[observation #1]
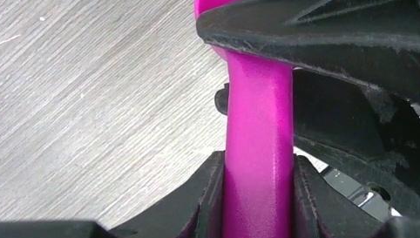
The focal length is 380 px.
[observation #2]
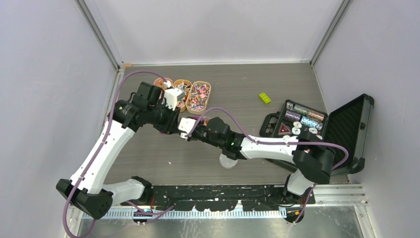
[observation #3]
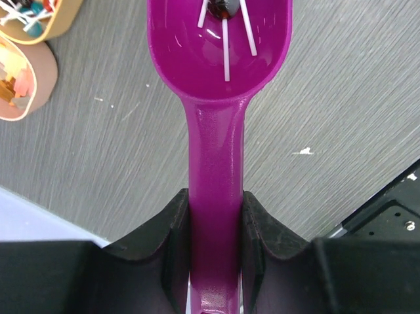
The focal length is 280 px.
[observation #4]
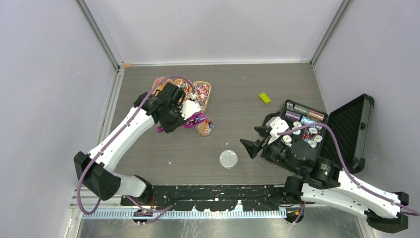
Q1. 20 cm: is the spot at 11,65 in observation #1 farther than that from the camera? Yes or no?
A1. Yes

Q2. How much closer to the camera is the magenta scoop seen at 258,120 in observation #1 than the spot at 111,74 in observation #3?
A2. 19.2 cm

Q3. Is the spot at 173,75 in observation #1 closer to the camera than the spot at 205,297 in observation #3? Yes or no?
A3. No

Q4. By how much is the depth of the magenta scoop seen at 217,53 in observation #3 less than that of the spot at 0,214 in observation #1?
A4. 26.8 cm

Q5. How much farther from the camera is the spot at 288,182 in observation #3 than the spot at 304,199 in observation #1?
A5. 24.7 cm

